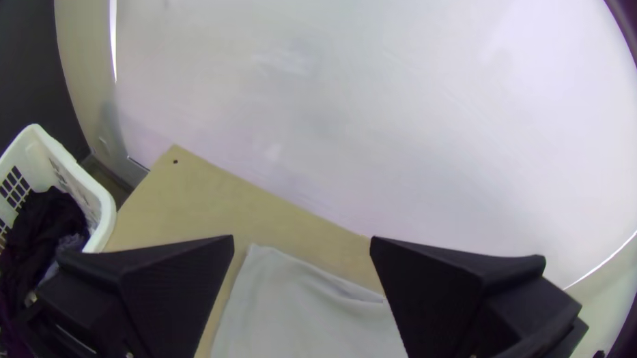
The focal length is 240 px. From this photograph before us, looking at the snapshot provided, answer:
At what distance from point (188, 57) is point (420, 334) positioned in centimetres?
46.7

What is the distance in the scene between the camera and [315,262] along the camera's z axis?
0.291 metres

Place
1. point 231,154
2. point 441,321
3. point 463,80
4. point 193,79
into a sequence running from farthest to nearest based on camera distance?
point 231,154 → point 193,79 → point 463,80 → point 441,321

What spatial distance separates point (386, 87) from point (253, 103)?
0.718 feet

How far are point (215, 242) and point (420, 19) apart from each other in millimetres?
311

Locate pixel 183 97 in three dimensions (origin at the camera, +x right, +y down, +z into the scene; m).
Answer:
(-0.271, -0.167, 0.400)

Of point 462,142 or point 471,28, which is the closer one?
point 471,28

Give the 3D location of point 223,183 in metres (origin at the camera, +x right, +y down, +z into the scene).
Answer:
(-0.131, 0.005, 0.309)

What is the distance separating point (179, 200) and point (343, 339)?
27.4 centimetres

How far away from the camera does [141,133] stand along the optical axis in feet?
1.720

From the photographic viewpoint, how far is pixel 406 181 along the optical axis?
0.404m

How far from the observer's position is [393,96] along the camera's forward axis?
1.010 ft

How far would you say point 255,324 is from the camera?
0.715 ft

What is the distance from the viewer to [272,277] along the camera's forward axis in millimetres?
260

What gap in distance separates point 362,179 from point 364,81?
0.606 ft

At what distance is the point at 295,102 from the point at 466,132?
27.3 centimetres

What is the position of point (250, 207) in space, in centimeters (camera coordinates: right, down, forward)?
(-9.1, 3.8, 30.3)

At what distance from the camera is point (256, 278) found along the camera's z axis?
0.251 metres

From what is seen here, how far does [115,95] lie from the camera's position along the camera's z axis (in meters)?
0.455

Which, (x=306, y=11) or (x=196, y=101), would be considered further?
(x=196, y=101)

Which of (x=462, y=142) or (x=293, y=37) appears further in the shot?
(x=462, y=142)

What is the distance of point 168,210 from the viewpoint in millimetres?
254

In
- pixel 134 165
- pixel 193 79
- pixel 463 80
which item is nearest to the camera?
pixel 463 80
